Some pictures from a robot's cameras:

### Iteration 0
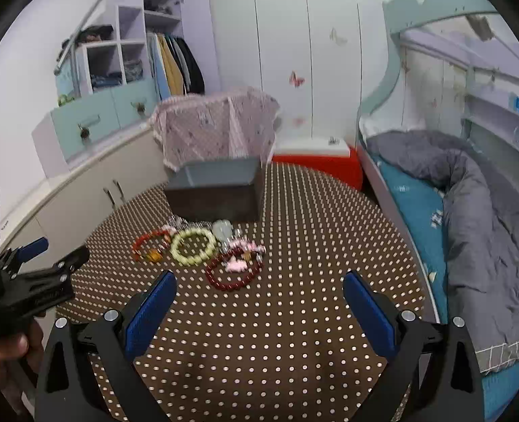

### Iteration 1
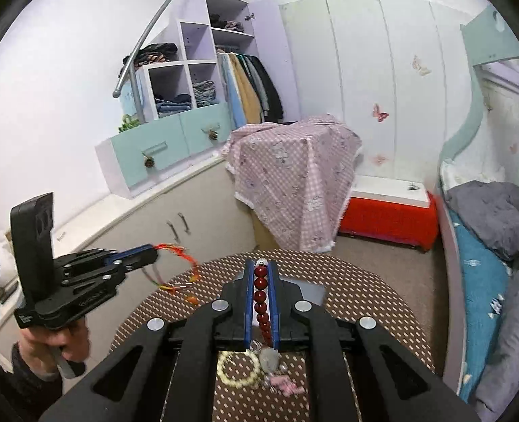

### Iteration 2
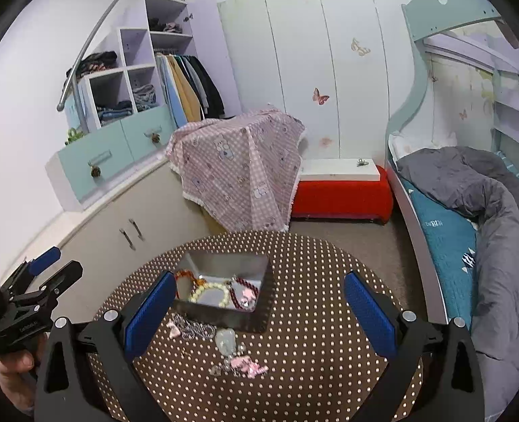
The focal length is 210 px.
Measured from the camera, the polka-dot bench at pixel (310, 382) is 17.7 centimeters away.
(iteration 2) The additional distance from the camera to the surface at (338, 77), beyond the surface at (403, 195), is 18.7 centimeters.
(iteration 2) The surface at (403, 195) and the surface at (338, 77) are 90.7 centimeters apart.
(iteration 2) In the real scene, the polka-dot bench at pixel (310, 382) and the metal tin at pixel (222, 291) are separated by 19.9 centimeters, point to point.
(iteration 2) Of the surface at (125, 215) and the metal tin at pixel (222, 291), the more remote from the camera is the surface at (125, 215).
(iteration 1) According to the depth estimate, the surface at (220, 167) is 106.6 centimeters from the camera.
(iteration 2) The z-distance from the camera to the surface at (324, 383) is 17.3 centimeters.
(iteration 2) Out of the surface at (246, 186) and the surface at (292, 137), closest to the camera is the surface at (246, 186).
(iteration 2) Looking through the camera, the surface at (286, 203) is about 127.4 centimeters away.
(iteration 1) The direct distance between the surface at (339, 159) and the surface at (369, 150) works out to 40.4 centimeters.
